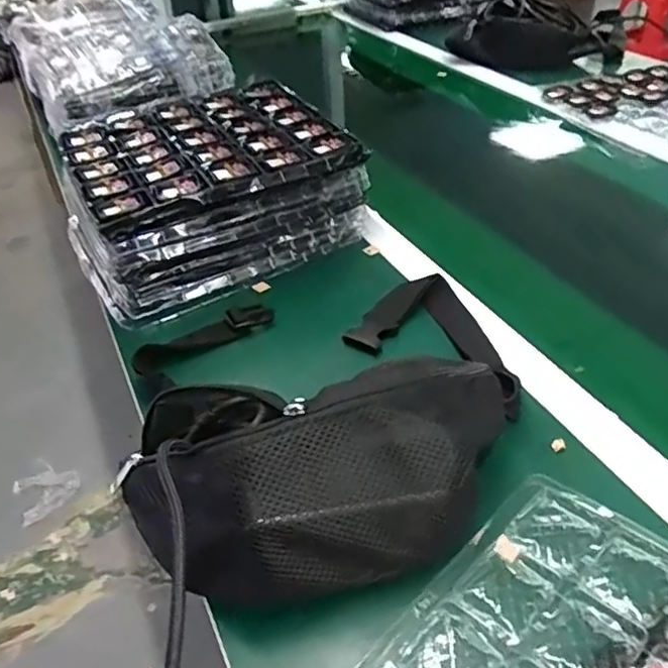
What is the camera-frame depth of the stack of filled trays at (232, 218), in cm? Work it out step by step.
Opposite edges: (79, 262), (367, 152)
Physical span across the line of sight ≈ 35.1 cm
Span in the image = √((367 - 79)² + (262 - 152)²) = 308 px
Focal length ≈ 620 px
Depth = focal length × physical span / span in the image = 620 × 35.1 / 308 = 70.7 cm
